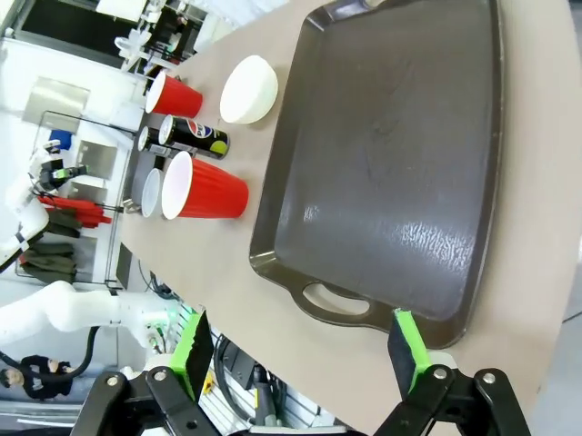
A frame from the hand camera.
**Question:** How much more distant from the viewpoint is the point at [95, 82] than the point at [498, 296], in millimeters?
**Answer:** 3467 millimeters

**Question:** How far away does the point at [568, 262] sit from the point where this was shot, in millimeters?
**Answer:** 187 millimeters

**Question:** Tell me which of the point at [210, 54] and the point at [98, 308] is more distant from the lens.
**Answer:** the point at [98, 308]

